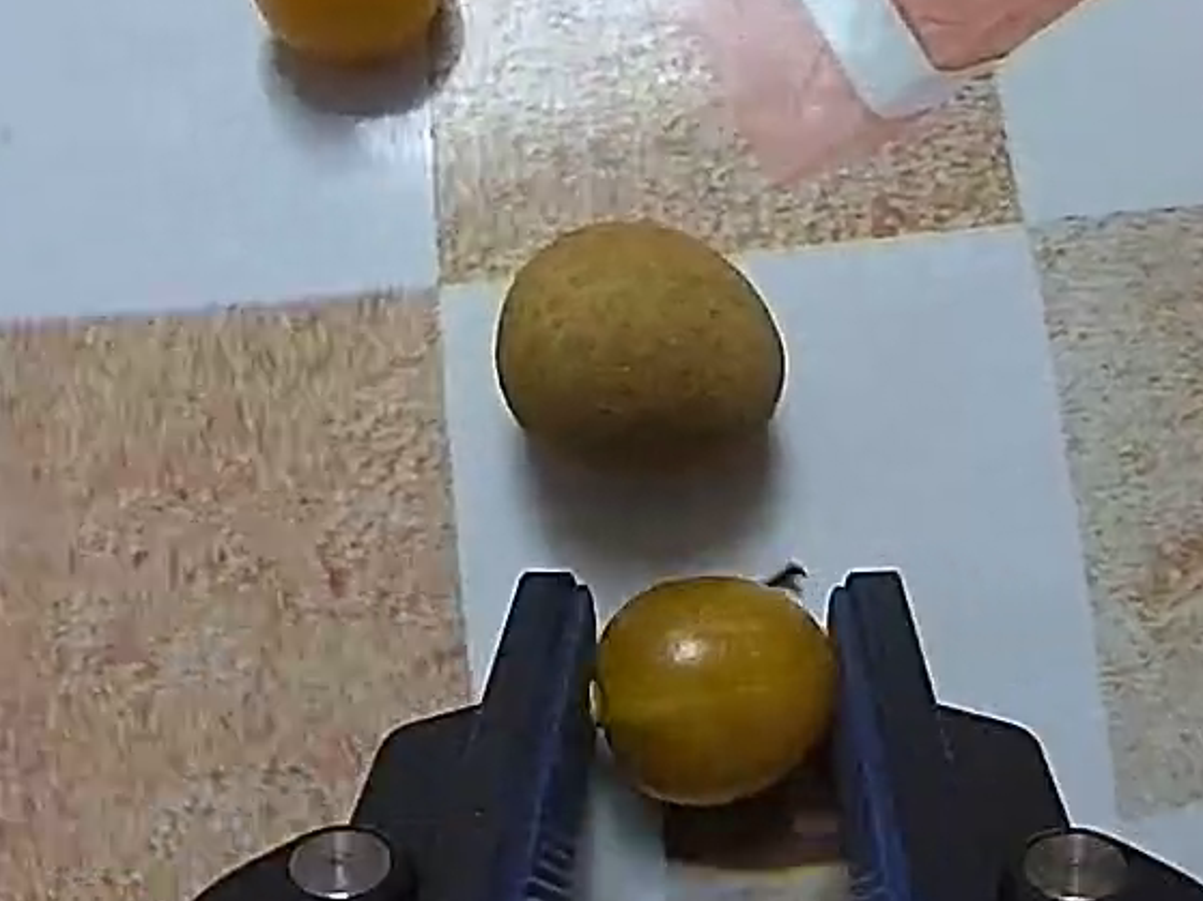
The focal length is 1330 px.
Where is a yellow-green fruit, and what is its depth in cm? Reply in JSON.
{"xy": [633, 340], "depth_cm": 11.4}
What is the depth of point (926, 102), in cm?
14.7
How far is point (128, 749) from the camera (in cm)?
12.1
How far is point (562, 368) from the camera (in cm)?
11.5
